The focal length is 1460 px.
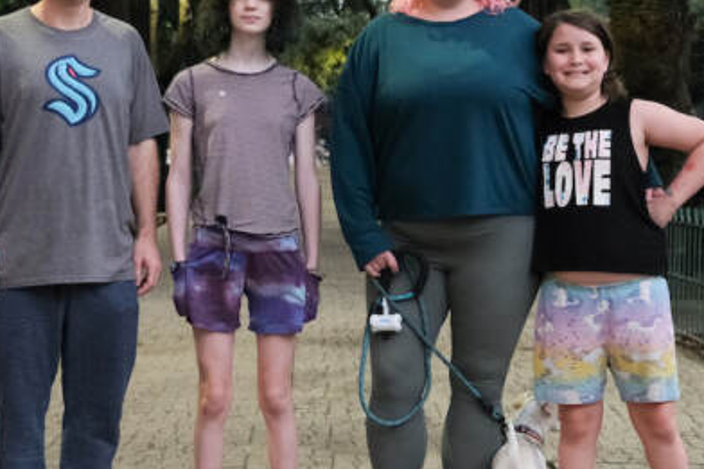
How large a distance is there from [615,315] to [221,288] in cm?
127

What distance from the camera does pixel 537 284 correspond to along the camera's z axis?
4.78 metres

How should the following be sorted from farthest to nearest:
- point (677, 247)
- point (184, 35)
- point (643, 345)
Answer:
point (184, 35)
point (677, 247)
point (643, 345)

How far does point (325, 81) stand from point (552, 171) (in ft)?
174

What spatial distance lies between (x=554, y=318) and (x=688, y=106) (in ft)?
37.8

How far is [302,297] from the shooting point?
482cm

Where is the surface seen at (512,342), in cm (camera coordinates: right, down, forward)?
(52, 35, 472)

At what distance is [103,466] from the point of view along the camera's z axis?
15.5 ft

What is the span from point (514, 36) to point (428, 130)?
0.44m

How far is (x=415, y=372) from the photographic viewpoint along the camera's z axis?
15.5 feet

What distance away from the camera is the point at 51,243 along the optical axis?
4.54 m

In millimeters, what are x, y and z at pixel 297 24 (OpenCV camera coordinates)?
(-191, -735, 5077)

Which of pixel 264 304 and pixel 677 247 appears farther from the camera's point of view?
pixel 677 247

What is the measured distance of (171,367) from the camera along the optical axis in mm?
9373

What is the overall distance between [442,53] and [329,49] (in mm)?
43861

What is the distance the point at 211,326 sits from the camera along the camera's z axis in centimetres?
481

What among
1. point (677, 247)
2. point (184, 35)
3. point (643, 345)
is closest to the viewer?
point (643, 345)

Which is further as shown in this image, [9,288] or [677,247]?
[677,247]

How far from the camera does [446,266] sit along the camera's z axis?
4701 millimetres

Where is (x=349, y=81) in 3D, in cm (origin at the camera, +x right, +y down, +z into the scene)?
(-1, -49, 470)

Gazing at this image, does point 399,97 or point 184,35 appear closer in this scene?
point 399,97

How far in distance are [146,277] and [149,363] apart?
4840 millimetres

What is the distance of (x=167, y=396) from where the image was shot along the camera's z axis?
8306 millimetres
